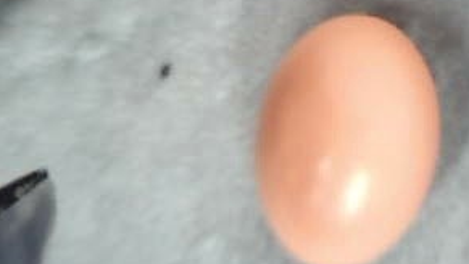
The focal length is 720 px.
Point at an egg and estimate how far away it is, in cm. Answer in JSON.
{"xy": [347, 140], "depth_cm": 15.5}
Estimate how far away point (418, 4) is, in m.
0.193
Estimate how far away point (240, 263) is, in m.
0.192
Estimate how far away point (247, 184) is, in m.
0.194
